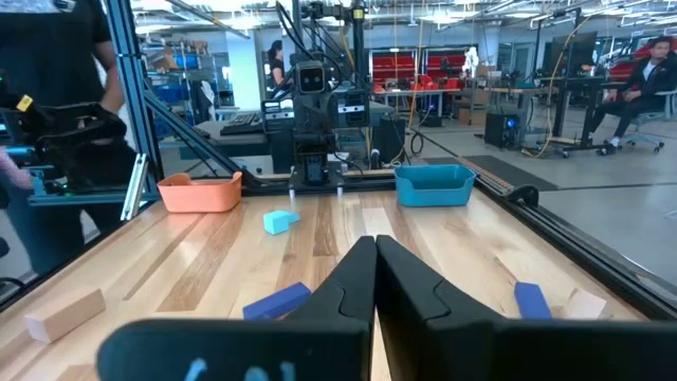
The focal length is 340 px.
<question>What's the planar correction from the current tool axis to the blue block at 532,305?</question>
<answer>Right: 19.5 cm, down: 18.7 cm</answer>
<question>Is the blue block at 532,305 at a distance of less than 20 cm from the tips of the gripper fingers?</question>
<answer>No</answer>
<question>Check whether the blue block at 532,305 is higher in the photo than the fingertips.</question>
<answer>No</answer>
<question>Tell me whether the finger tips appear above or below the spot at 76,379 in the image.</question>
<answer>Above</answer>
